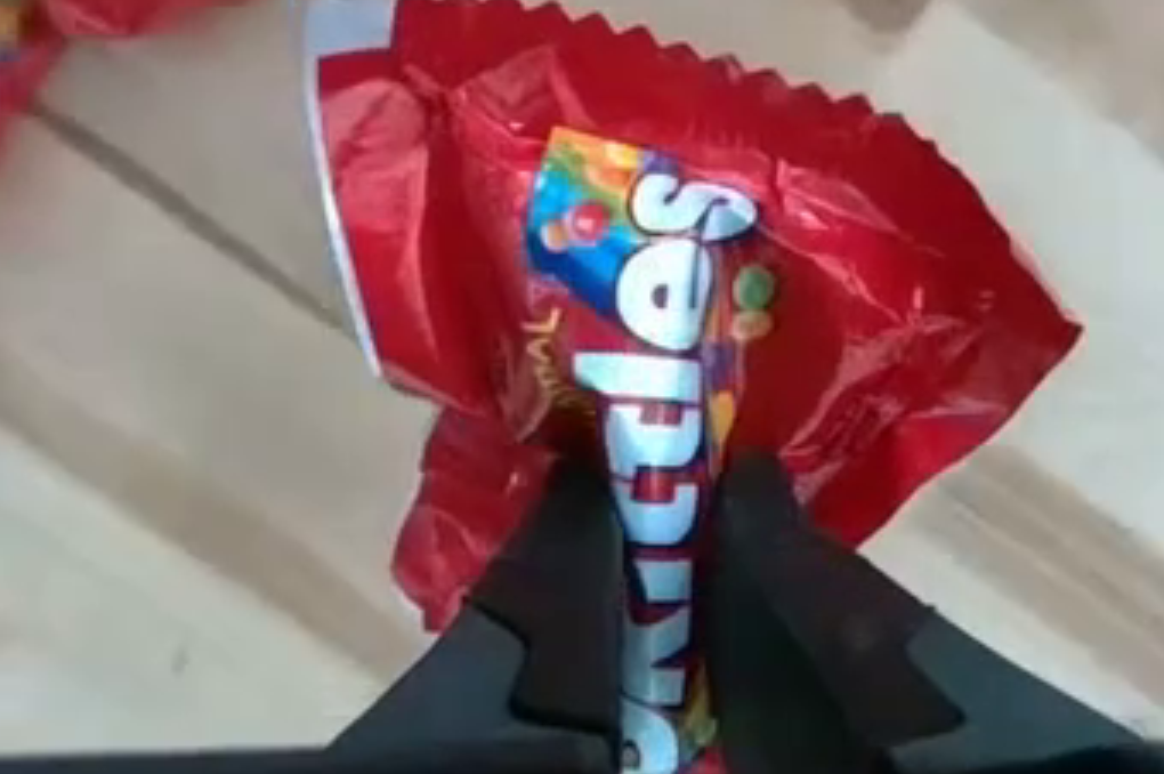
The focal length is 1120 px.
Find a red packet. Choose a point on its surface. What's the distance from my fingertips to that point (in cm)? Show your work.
Where the fingertips would meet: at (698, 531), depth ≈ 10.9 cm
Red packet: at (682, 268), depth ≈ 9.6 cm
Forward = object depth - fingertip depth = 9.6 - 10.9 = -1.3 cm
Right of the fingertips ≈ -0.3 cm
Down from the fingertips ≈ -2.5 cm
Distance = √(forward² + right² + down²) = √((-1.3)² + (-0.3)² + (-2.5)²) = 2.8 cm
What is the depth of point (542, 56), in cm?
9.6
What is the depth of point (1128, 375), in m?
0.160
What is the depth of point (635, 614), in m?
0.097
